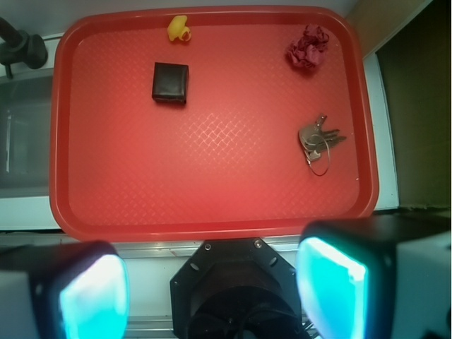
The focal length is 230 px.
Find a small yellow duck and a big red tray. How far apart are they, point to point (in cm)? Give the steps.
Small yellow duck: at (178, 29), depth ≈ 29.6 cm
Big red tray: at (212, 191), depth ≈ 29.5 cm
Gap across the image ≈ 21.6 cm
Depth gap = 29.6 − 29.5 = 0.1 cm
Distance = √(gap across the image² + depth gap²) = √(21.6² + 0.1²) = 21.6 cm
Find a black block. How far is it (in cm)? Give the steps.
Location: (170, 80)
Opposite edges: (168, 101), (172, 63)
Span in pixels = √((172 − 168)² + (101 − 63)²) = 38 px
Physical span ≈ 4.8 cm
Distance from the camera = focal length × physical span ÷ span in pixels = 230 × 4.8 ÷ 38 = 29.1 cm
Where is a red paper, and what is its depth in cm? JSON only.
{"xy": [308, 47], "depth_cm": 27.5}
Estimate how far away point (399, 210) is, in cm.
30.0
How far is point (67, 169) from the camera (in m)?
0.293
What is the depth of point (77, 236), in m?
0.277
